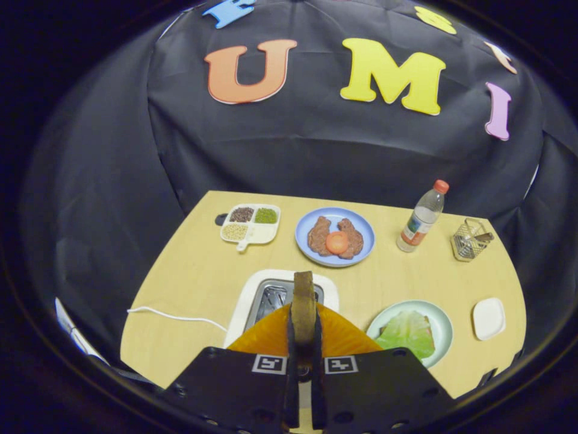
Between pixel <283, 125> and the blue plate near <362, 225>, the greater distance from the camera belongs to pixel <283, 125>.
The 3D distance between the leafy greens near <407, 333> and the pale green plate near <442, 318> comes to 10.4 centimeters.
The image puts the pale green plate near <442, 318> at a depth of 25.2 centimeters.
Relative to the camera, the leafy greens near <407, 333> sit at a depth of 24.5 centimeters.
From the lens, the white toaster near <256, 295> is about 21.7 centimeters away.
The depth at pixel <335, 120> is 56.2 centimeters.
